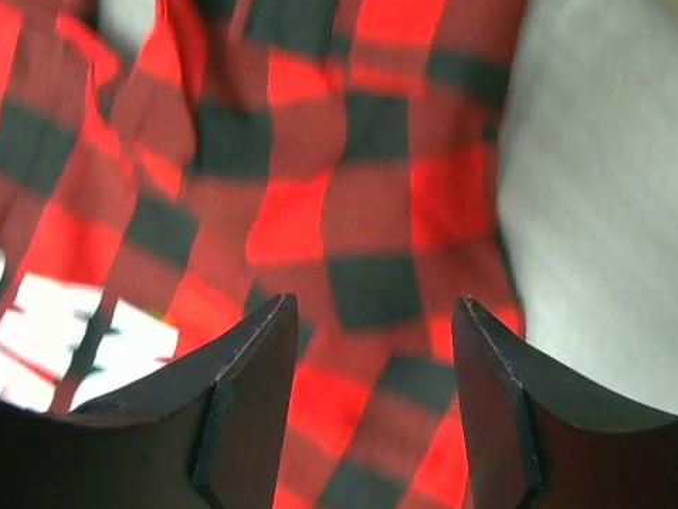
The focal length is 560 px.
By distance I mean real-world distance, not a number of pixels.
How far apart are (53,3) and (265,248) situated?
0.154m

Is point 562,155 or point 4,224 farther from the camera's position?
point 4,224

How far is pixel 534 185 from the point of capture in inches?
9.32

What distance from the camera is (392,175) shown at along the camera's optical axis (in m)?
0.227

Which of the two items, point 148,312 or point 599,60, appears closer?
point 599,60

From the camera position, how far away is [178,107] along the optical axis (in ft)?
0.802

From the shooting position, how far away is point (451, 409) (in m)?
0.260

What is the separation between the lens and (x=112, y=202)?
0.283 metres

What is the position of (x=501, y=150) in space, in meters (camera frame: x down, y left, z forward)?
(-0.045, -0.071, 0.238)

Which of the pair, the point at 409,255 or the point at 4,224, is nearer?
the point at 409,255

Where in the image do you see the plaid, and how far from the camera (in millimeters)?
[352,187], 240 millimeters

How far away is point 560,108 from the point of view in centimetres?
23.0

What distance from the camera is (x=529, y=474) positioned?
0.071 meters

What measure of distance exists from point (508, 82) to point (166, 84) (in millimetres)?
141

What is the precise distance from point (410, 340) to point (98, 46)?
197mm

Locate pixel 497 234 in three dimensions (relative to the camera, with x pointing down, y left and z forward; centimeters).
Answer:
(-0.9, -7.1, 24.3)

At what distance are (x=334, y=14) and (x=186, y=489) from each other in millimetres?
206

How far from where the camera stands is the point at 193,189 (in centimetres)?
27.0
